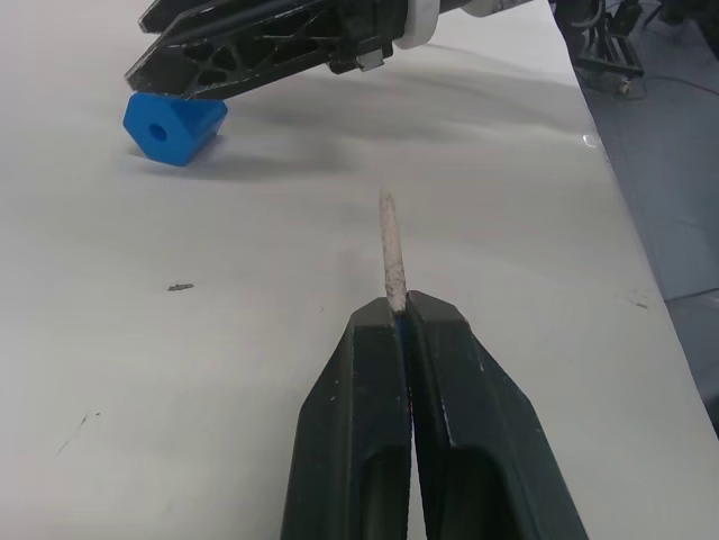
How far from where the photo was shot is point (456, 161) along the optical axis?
203 mm

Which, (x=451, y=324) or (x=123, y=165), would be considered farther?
(x=123, y=165)

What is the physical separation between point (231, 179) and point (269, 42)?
0.05 metres

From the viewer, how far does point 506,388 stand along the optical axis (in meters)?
0.07

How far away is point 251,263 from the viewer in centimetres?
14.5

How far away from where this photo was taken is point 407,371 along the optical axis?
76 mm

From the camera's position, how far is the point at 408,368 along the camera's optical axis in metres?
0.08

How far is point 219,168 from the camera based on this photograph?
0.587 feet

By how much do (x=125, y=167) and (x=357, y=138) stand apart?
0.331 ft

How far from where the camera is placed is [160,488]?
0.10 m

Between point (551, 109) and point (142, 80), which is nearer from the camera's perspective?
point (142, 80)

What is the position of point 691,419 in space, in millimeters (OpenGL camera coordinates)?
(94, -43, -124)

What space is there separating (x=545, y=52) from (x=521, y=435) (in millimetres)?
325

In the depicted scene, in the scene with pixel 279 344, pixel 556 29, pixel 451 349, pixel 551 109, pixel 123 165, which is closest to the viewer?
pixel 451 349

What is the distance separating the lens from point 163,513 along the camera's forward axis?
0.322 feet

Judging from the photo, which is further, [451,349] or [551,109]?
[551,109]

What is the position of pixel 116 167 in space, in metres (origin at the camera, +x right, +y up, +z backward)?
(-0.101, 0.042, -0.184)

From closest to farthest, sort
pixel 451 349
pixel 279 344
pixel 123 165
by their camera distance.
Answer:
pixel 451 349
pixel 279 344
pixel 123 165

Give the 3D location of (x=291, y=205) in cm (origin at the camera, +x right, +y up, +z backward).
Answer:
(-2.5, 2.3, -16.7)

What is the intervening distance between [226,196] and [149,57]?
51 millimetres

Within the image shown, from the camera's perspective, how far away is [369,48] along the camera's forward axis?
0.17 meters

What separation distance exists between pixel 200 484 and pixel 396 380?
64mm
